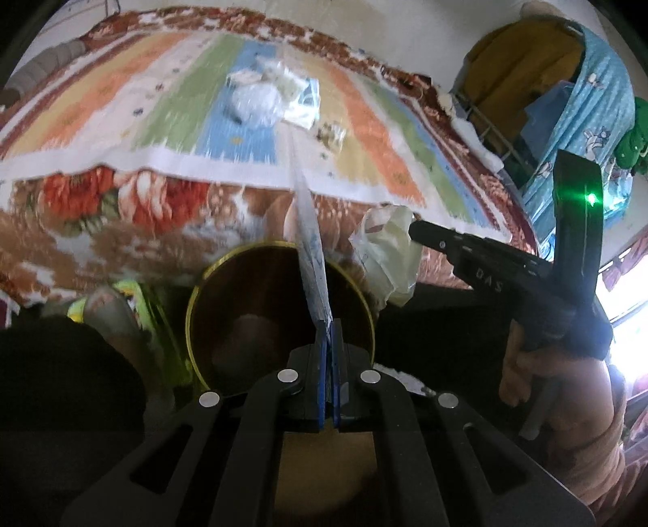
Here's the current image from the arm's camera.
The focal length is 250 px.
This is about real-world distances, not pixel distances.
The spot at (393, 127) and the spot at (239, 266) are 0.58 m apart.
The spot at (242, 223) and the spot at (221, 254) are 0.06 m apart.
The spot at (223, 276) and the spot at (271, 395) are 0.27 m apart.
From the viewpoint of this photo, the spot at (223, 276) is 0.31 m away.
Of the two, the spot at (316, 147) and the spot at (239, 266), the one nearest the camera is the spot at (239, 266).
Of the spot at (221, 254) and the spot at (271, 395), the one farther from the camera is the spot at (221, 254).
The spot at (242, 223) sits 0.29 m from the camera.
